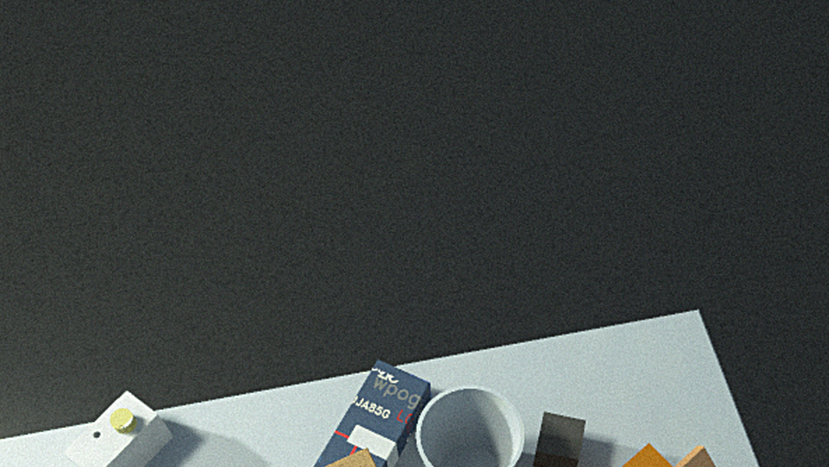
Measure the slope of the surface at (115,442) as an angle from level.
About 0 deg

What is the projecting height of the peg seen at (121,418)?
About 1.1 centimetres

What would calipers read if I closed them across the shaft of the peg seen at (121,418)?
About 1.7 centimetres

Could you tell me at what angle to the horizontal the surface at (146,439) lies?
About 90 deg

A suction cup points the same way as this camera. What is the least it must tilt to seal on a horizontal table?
About 35 deg

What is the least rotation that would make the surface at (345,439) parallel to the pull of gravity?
About 90 deg

